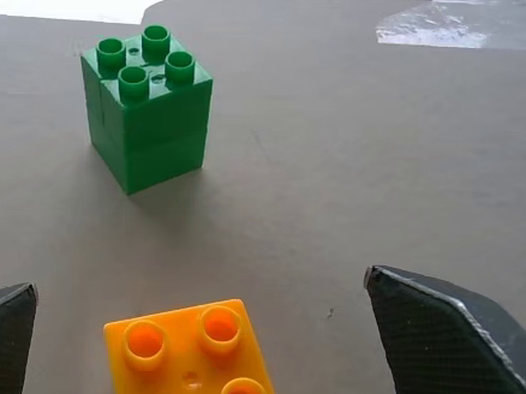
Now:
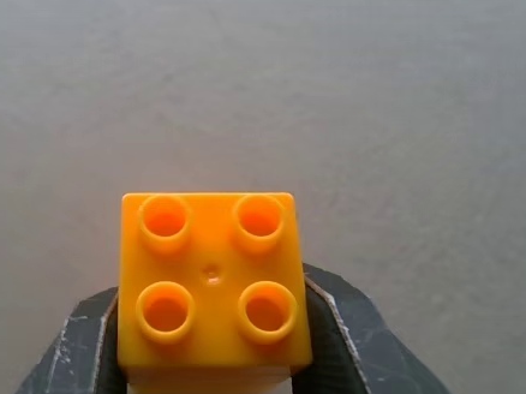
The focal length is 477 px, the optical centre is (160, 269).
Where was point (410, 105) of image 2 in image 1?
[443, 194]
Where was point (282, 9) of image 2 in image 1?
[325, 116]
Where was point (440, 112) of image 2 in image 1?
[471, 200]
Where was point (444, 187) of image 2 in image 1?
[479, 267]
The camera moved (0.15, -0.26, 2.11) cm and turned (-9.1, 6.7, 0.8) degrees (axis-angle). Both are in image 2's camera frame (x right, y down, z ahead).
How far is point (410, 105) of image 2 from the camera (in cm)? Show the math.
Match in image 1: (443, 194)
Lens distortion: small
Corrected for the turn = (443, 194) rotated by (9.1, -6.7, -0.8) degrees = (379, 117)
Parallax in x = 379 − 410 = -31 px
Pixels from centre = 379 − 160 = 219 px
Depth = (focal length × move right − pixels from centre × move ahead) / parallax = (477 × 0.15 − 219 × 2.11) / (-31) = (71.55 − 462.09) / (-31) = -390.54 / (-31) = 12.6 cm
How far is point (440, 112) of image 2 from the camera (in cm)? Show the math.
Match in image 1: (471, 200)
Lens distortion: small
Corrected for the turn = (471, 200) rotated by (9.1, -6.7, -0.8) degrees = (405, 124)
Parallax in x = 405 − 440 = -35 px
Pixels from centre = 405 − 160 = 245 px
Depth = (focal length × move right − pixels from centre × move ahead) / parallax = (477 × 0.15 − 245 × 2.11) / (-35) = (71.55 − 516.95) / (-35) = -445.4 / (-35) = 12.7 cm
